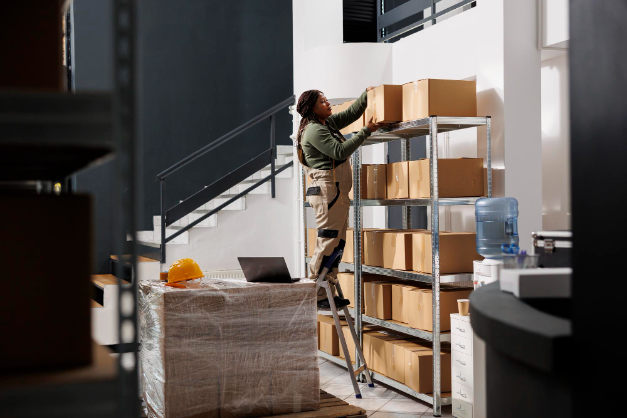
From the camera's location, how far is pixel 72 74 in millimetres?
2551

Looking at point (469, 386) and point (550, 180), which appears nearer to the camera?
point (469, 386)

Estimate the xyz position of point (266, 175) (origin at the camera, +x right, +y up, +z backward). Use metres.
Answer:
(-0.61, 0.43, -8.09)

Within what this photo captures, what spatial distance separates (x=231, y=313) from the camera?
3.56m

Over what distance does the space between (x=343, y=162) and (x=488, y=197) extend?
109 cm

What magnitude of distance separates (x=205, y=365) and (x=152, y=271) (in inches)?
142

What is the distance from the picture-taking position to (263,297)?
3.64 meters

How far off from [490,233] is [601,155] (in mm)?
3228

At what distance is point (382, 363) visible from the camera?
15.5ft

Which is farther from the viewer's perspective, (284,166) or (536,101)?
(284,166)

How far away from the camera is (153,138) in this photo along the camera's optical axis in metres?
8.54

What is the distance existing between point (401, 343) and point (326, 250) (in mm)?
873

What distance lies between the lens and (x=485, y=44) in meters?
4.66

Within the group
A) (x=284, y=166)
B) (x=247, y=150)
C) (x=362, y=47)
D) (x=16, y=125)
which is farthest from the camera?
(x=247, y=150)

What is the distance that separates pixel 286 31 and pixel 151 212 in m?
3.38

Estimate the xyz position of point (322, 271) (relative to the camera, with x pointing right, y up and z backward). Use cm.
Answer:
(7, -46, -466)

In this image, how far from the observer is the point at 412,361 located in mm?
4293

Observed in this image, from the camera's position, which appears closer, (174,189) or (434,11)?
(434,11)

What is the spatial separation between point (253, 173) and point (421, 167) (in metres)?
3.98

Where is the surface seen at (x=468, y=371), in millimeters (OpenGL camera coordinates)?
(958, -1007, -3859)

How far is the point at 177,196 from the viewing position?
344 inches

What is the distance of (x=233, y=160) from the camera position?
9102mm

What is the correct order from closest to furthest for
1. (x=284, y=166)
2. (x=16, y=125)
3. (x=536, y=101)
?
(x=16, y=125)
(x=536, y=101)
(x=284, y=166)
